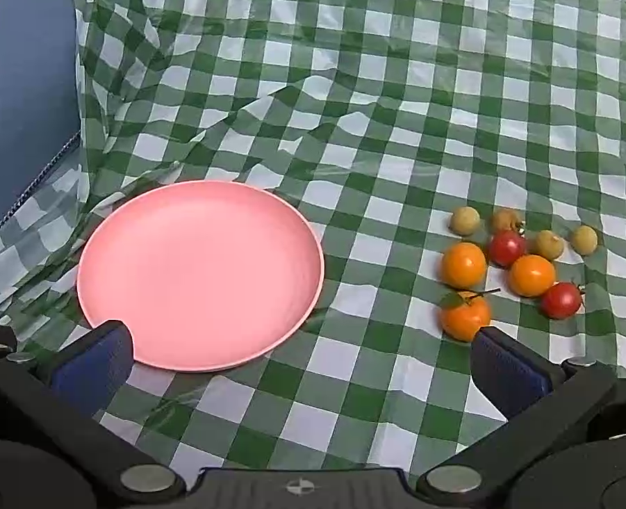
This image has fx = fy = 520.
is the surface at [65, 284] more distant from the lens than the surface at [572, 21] Nope
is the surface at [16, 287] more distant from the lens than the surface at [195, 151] Nope
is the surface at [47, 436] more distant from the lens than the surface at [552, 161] Nope
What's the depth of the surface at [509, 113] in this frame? 22.6 inches
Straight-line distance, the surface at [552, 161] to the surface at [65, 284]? 20.1 inches
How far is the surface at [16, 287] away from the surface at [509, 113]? 21.7 inches
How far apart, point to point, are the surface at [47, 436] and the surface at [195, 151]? 19.1 inches
